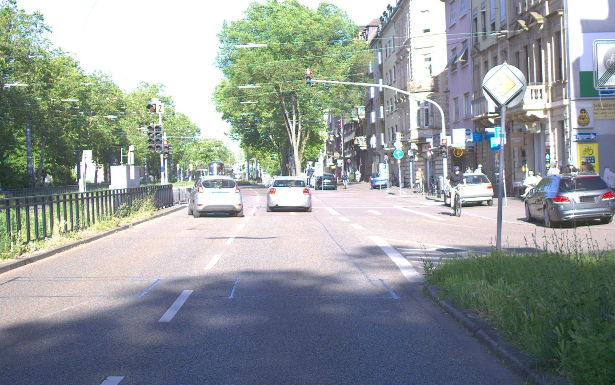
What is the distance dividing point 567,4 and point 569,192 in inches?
668

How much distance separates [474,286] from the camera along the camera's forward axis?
40.1 feet

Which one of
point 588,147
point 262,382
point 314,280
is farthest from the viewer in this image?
point 588,147

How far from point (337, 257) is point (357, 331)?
343 inches

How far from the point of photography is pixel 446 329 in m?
10.7

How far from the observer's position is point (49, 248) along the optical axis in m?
19.8

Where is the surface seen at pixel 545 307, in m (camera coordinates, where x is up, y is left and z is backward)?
(-0.95, -1.93, -8.82)

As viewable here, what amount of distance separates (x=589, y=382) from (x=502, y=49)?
173 feet

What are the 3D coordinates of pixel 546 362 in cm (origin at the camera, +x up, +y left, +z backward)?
(-122, -170, -774)

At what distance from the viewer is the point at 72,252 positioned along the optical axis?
66.9 ft

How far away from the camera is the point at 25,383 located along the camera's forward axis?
7798 millimetres

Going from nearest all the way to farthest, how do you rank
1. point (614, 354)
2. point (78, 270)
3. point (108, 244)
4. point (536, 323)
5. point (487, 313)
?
1. point (614, 354)
2. point (536, 323)
3. point (487, 313)
4. point (78, 270)
5. point (108, 244)

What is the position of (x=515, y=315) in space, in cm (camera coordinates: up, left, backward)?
(-111, -185, -968)

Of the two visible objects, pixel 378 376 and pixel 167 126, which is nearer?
pixel 378 376

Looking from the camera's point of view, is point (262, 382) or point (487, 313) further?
point (487, 313)

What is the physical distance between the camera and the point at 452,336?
10187 millimetres

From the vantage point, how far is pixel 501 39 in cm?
5799

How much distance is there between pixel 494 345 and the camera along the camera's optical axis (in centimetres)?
938

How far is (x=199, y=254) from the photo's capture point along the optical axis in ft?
65.0

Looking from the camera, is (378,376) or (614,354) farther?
(378,376)

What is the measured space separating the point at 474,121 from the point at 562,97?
20872 mm

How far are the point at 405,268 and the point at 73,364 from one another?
9.15m

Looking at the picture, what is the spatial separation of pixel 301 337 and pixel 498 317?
184 cm
